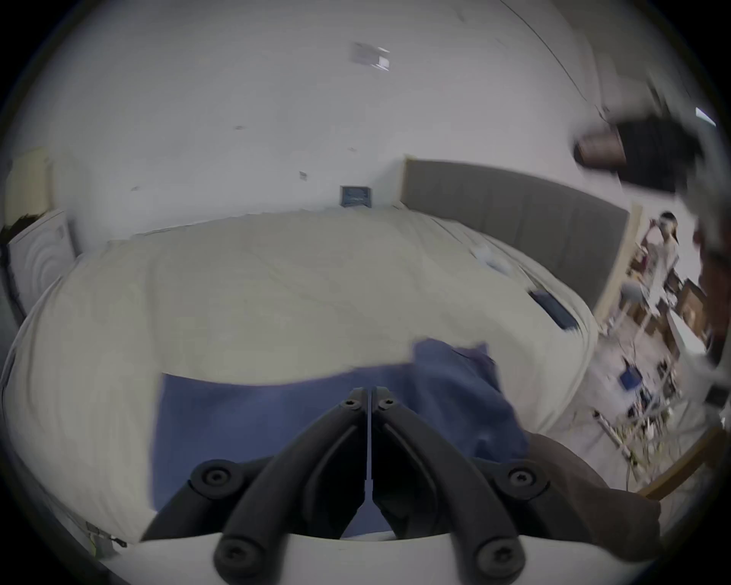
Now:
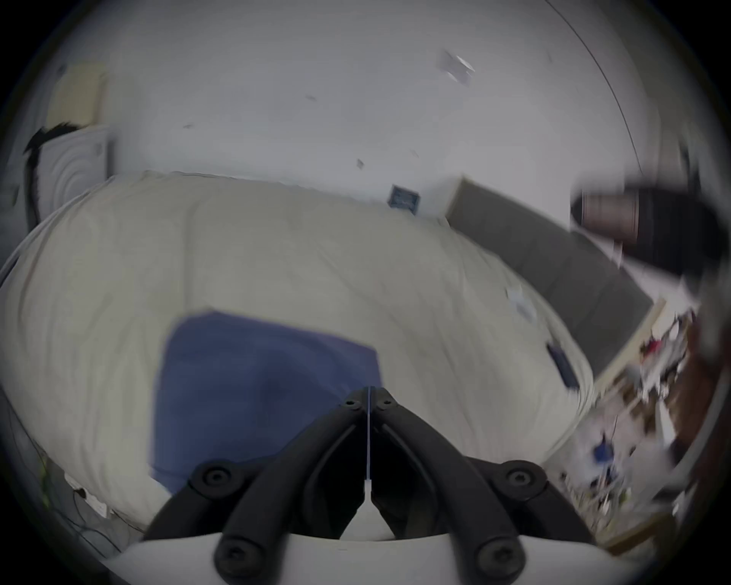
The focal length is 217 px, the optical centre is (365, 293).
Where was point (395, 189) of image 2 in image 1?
[344, 189]
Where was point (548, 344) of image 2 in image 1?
[531, 291]
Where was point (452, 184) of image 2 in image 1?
[398, 167]
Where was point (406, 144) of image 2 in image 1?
[341, 143]
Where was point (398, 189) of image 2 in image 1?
[347, 188]
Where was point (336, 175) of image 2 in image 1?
[283, 193]
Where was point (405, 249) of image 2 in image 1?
[358, 243]
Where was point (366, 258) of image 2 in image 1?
[317, 264]
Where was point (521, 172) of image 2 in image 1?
[464, 134]
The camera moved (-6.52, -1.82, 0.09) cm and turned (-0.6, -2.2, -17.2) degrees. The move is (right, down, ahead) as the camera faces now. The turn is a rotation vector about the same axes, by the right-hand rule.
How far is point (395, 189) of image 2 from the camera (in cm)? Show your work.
Same point in image 1: (344, 189)
Lens distortion: too large to triangulate
Depth: about 115.0 cm
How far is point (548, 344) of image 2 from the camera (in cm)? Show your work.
Same point in image 1: (531, 291)
Lens distortion: too large to triangulate
Depth: about 43.9 cm
